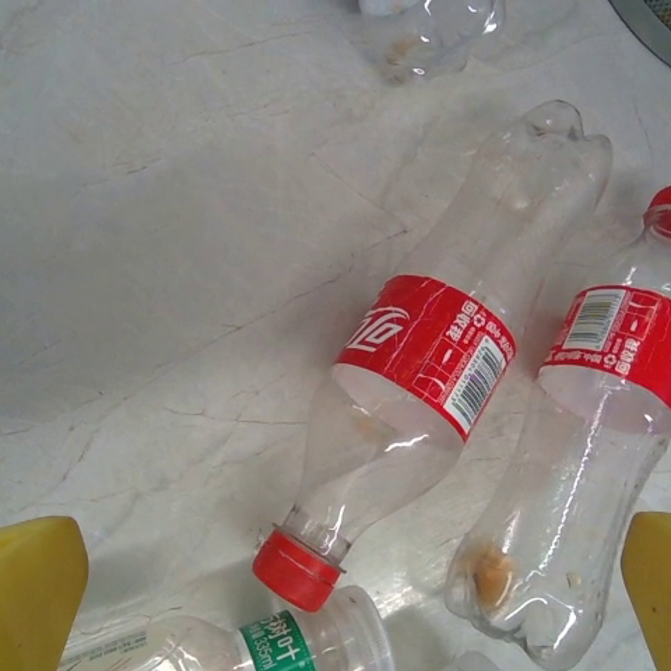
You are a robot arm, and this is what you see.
the red cap at pixel column 287, row 566 est. width ... 1.7 cm
the red cap at pixel column 287, row 566 overall length ... 2.9 cm
lens-to-neighbour bottle at pixel column 529, row 579 distance ... 21.2 cm
